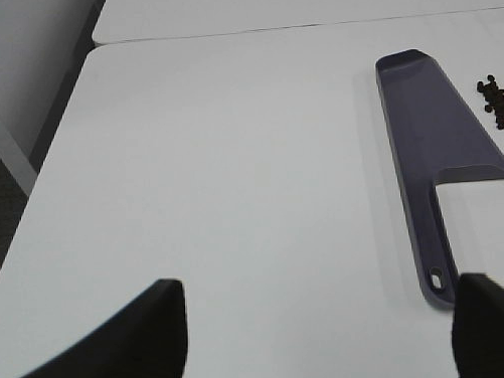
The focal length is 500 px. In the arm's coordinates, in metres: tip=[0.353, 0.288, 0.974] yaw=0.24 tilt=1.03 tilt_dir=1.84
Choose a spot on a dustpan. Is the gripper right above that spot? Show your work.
Dustpan: pixel (440, 143)
Where the gripper would land: below the picture
Gap right in the picture ≈ 0.119 m
Gap up in the picture ≈ 0.291 m
Picture right, in the arm's axes = (cos(yaw), sin(yaw)) = (cos(0.24), sin(0.24)) = (0.971, 0.238)
Picture up, in the arm's axes = (-sin(yaw), cos(yaw)) = (-0.238, 0.971)
Move = gap right × picture right + gap up × picture up = 0.119 × (0.971, 0.238) + 0.291 × (-0.238, 0.971) = (0.046, 0.311) m
Target = tip + move = (0.353, 0.288) + (0.046, 0.311) = (0.399, 0.599) m
Distance to move = √(0.046² + 0.311²) = 0.314 m
Lined up (within 0.02 m)? 0.314 ≥ 0.02, so no
